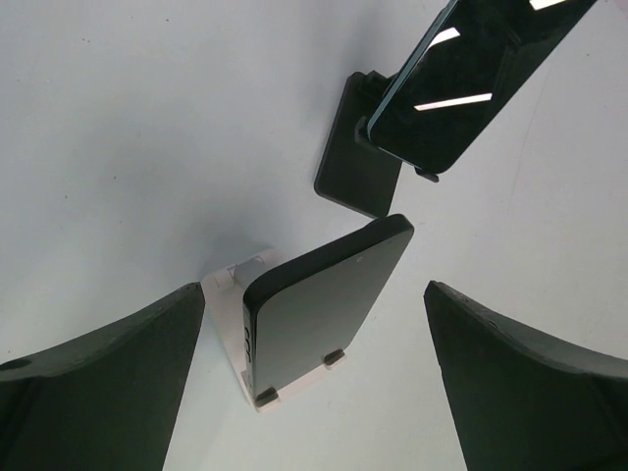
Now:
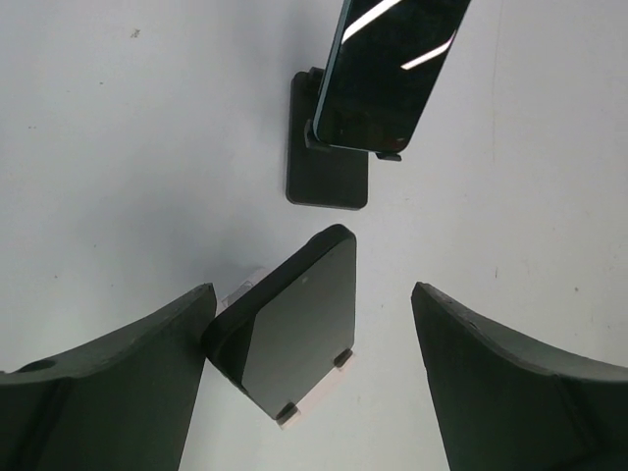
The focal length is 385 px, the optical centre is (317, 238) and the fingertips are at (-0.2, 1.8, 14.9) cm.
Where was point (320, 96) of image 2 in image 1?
[385, 97]
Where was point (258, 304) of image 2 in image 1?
[306, 273]
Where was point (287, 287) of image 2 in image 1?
[341, 262]
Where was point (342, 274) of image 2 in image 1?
[385, 265]
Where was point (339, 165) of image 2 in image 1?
[372, 170]
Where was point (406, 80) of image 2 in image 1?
[469, 108]
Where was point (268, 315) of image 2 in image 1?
[306, 287]
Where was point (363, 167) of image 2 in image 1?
[393, 179]
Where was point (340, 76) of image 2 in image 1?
[413, 83]
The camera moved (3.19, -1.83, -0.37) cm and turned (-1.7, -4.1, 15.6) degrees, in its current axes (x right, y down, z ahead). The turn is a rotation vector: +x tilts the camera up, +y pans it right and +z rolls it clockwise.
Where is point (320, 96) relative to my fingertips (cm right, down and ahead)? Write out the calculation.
Match in image 1: (385, 97)
Lens distortion: small
Without the rotation = (385, 97) rotated by (1.7, 4.1, -15.6) degrees = (371, 65)
Parallax in x = 371 - 320 = 51 px
Pixels from centre = 371 - 317 = 54 px
Depth = (focal length * move right - pixels from centre * move ahead) / parallax = (385 * 3.19 - 54 * (-0.37)) / 51 = (1228.15 - (-19.98)) / 51 = 1248.13 / 51 = 24.5 cm
Right of the camera = (x - centre x) * depth / focal length = (320 - 317) * 24.5 / 385 = 0.2 cm
Down from the camera = (y - centre y) * depth / focal length = (96 - 238) * 24.5 / 385 = -9.0 cm
From the fingertips = (right, down, depth) - fingertips = (0.2, -9.0, 24.5) - (-0.2, 1.8, 14.9) = (0.4, -10.8, 9.6) cm
If I closed now, would that point be between the fingertips? no
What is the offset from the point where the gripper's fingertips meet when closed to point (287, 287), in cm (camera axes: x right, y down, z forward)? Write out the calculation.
Match in image 1: (341, 262)
Lens distortion: small
Without the rotation = (341, 262) rotated by (1.7, 4.1, -15.6) degrees = (373, 240)
Parallax in x = 373 - 287 = 86 px
Pixels from centre = 373 - 317 = 56 px
Depth = (focal length * move right - pixels from centre * move ahead) / parallax = (385 * 3.19 - 56 * (-0.37)) / 86 = (1228.15 - (-20.72)) / 86 = 1248.87 / 86 = 14.5 cm
Right of the camera = (x - centre x) * depth / focal length = (287 - 317) * 14.5 / 385 = -1.1 cm
Down from the camera = (y - centre y) * depth / focal length = (287 - 238) * 14.5 / 385 = 1.8 cm
From the fingertips = (right, down, depth) - fingertips = (-1.1, 1.8, 14.5) - (-0.2, 1.8, 14.9) = (-0.9, 0.0, -0.4) cm
If I closed now, would that point be between the fingertips? yes
